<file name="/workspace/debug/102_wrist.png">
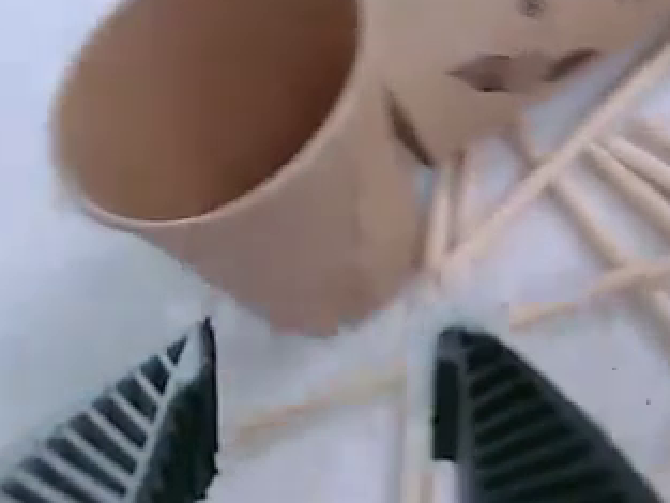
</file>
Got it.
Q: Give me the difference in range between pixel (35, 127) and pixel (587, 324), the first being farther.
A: About 76 millimetres.
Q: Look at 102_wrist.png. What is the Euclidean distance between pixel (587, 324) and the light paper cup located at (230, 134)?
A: Best guess: 86 millimetres.
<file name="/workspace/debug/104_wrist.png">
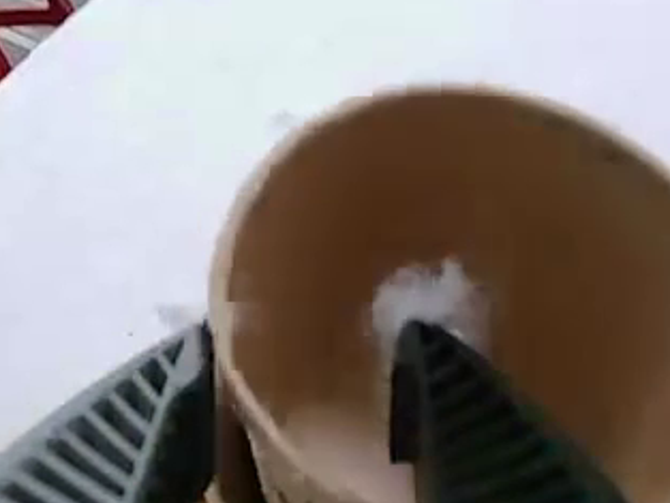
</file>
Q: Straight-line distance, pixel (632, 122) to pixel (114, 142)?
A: That's roughly 212 millimetres.
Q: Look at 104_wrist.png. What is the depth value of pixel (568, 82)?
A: 404 millimetres from the camera.
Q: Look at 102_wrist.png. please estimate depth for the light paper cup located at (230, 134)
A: Maybe 220 millimetres.
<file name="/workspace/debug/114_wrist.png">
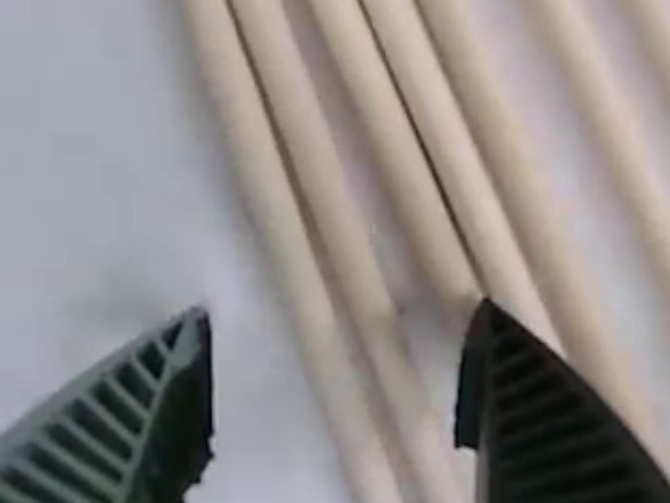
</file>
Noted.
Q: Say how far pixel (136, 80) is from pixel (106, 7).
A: It's about 11 millimetres.
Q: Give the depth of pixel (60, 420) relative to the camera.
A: Somewhere near 102 millimetres.
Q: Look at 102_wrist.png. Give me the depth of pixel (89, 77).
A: Its depth is about 186 millimetres.
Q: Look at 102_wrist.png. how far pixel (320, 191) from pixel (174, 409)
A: About 58 millimetres, straight-line.
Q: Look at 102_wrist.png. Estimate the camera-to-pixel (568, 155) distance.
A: Roughly 220 millimetres from the viewpoint.
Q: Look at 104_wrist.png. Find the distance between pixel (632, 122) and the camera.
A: About 392 millimetres from the camera.
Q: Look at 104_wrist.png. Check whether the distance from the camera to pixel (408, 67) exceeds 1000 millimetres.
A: No
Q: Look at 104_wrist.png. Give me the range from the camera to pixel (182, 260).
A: The camera is 379 millimetres from pixel (182, 260).
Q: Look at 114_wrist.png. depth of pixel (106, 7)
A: Maybe 131 millimetres.
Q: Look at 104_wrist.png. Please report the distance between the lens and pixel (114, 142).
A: Close to 409 millimetres.
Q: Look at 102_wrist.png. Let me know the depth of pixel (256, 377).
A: Roughly 217 millimetres from the viewpoint.
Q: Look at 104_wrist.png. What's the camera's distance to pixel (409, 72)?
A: I'd say 416 millimetres.
